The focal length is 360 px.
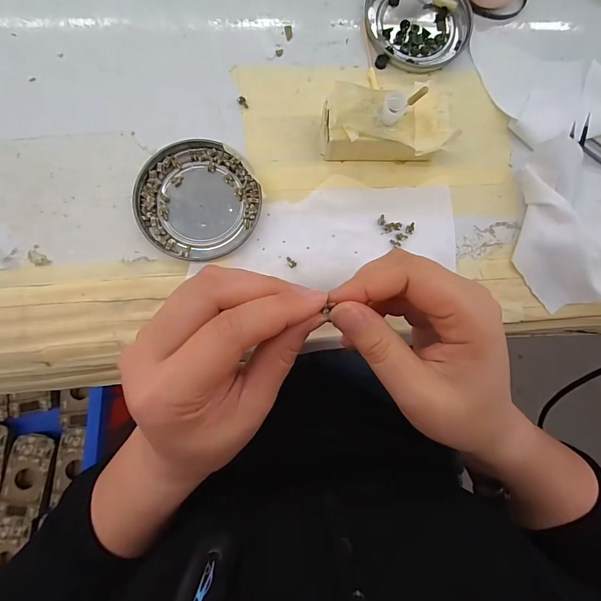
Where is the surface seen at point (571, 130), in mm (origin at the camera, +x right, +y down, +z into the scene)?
(204, -129, 241)

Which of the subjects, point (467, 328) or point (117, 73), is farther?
point (117, 73)

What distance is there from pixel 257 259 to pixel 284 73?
0.447 ft

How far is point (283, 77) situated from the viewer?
24.8 cm

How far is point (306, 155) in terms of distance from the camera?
247 millimetres

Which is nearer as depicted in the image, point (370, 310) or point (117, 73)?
point (370, 310)

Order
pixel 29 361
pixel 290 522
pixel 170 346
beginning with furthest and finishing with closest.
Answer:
1. pixel 29 361
2. pixel 290 522
3. pixel 170 346

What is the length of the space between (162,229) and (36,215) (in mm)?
81

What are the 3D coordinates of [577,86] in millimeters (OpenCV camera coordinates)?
(214, -165, 244)

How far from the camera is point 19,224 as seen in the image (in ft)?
0.821

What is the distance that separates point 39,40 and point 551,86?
0.369 meters

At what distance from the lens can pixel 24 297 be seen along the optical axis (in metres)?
0.245

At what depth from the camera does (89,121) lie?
0.250 m

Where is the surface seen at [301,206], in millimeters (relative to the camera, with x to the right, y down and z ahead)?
(2, -67, 247)

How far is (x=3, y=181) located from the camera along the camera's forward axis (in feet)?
0.819

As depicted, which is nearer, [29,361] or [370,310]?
[370,310]

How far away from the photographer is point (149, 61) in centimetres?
25.1

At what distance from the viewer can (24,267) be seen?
0.250 meters

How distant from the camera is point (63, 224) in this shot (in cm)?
24.8

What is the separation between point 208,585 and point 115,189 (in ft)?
0.746

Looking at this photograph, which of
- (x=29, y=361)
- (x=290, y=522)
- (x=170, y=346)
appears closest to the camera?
(x=170, y=346)

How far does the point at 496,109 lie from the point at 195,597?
13.26 inches

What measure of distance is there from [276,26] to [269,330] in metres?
0.233
